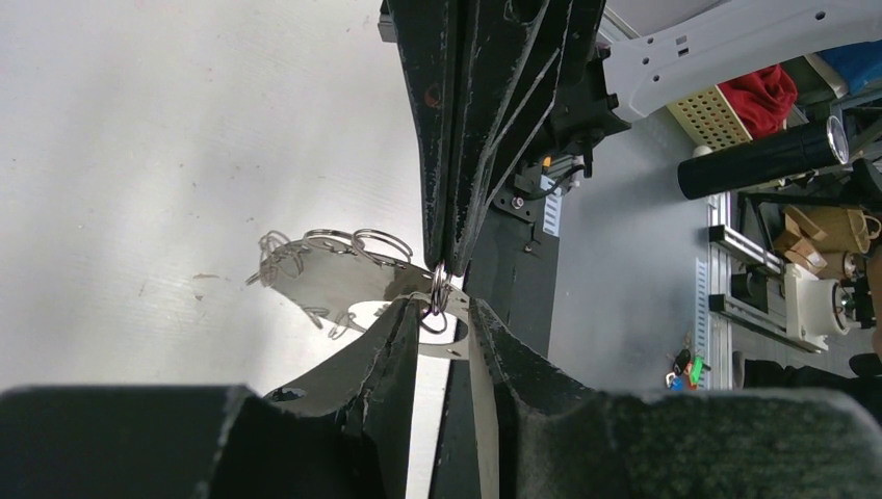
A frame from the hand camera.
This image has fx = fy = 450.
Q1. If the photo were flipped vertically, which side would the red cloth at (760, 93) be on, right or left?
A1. right

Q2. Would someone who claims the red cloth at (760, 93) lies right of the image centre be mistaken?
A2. no

